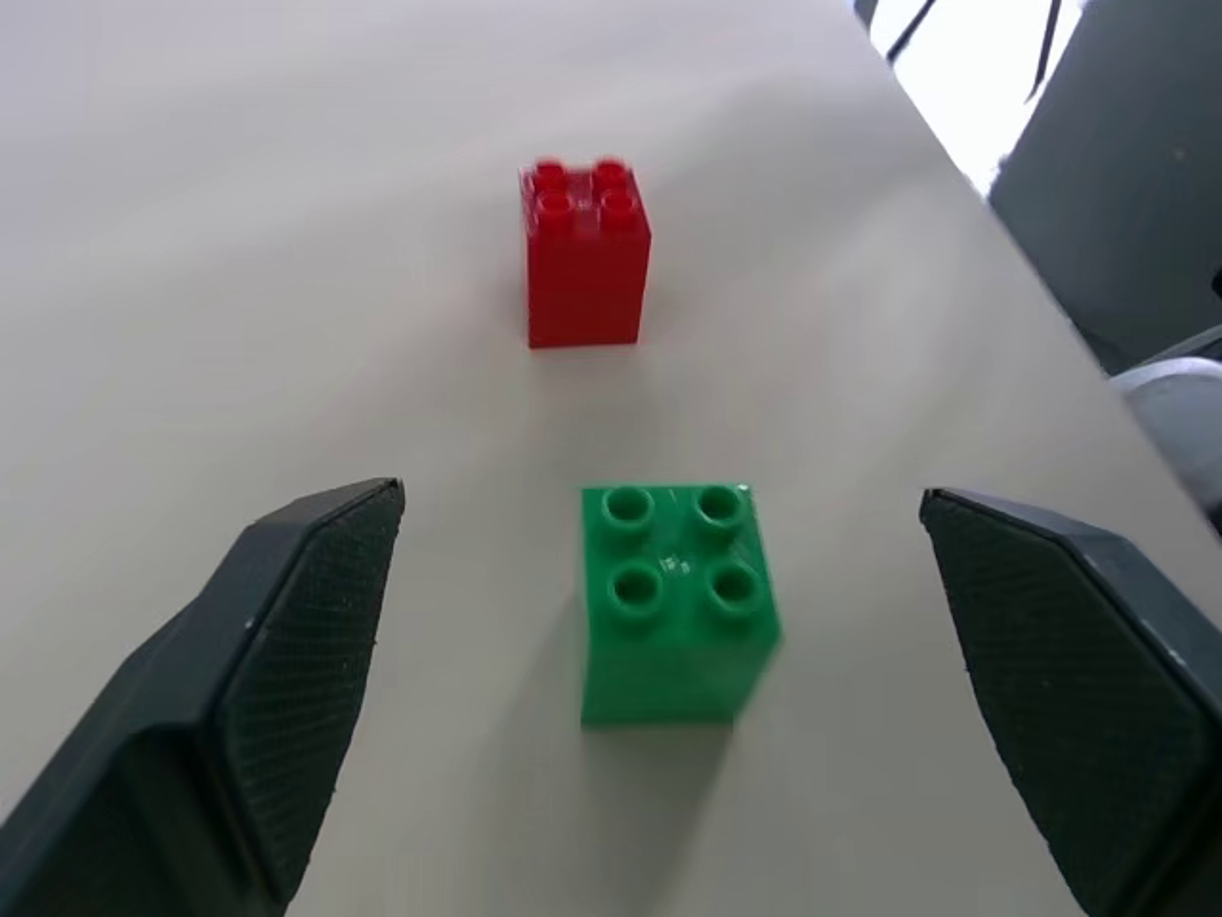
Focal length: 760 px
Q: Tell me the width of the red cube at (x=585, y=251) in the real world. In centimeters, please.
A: roughly 3.2 cm
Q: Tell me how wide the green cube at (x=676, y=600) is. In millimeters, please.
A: roughly 30 mm
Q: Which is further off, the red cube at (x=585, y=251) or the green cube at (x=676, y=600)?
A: the red cube
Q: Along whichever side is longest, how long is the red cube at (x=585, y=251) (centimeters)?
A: roughly 4.9 cm
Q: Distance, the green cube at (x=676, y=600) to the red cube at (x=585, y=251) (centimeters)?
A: roughly 10.5 cm
